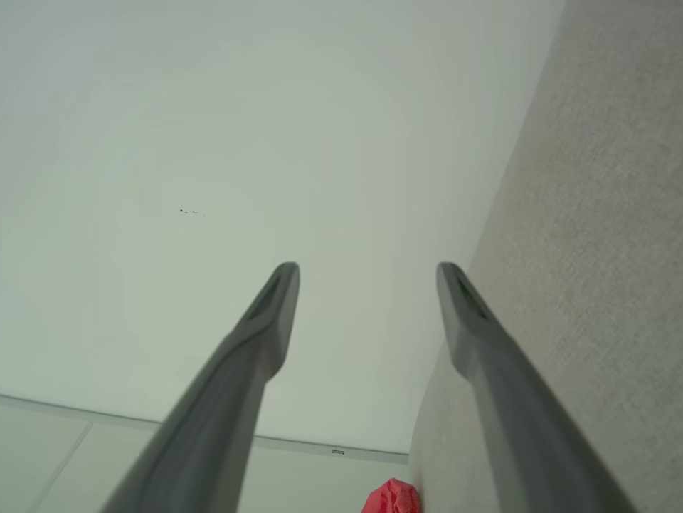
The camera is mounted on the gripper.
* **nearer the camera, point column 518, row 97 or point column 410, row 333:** point column 518, row 97
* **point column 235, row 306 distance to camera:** 31.9 inches
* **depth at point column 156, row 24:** 20.0 inches
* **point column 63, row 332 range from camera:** 37.0 inches
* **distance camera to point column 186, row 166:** 24.8 inches
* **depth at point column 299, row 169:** 24.0 inches
